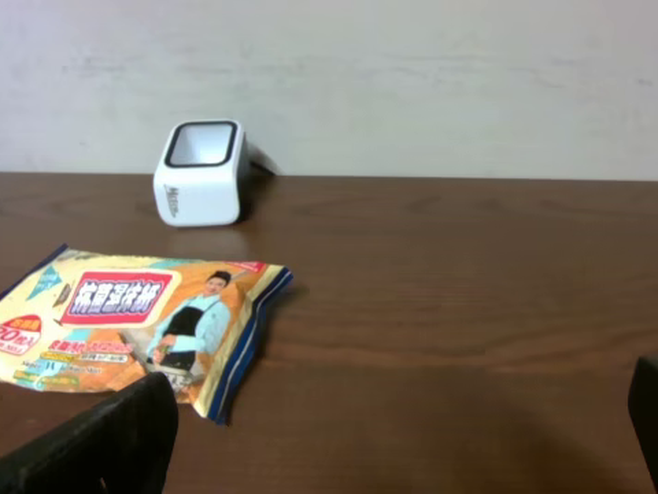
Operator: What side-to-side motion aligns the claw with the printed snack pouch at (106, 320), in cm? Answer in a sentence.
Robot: To line the gripper up with the printed snack pouch at (106, 320), it needs to move 20.1cm left.
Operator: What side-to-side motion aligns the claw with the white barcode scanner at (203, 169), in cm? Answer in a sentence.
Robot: To line the gripper up with the white barcode scanner at (203, 169), it needs to move 20.3cm left.
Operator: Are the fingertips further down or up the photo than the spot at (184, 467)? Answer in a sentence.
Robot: The fingertips are further up in the photo.
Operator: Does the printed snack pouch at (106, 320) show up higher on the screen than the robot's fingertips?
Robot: Yes.
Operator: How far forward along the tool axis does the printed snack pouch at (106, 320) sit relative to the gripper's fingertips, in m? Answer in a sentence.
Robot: Counting only the direction the gripper points, the printed snack pouch at (106, 320) is ahead of the jaw tips by 0.184m.
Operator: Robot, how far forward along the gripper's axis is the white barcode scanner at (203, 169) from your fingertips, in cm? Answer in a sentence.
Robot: Counting only the direction the gripper points, the white barcode scanner at (203, 169) is ahead of the jaw tips by 38.5cm.
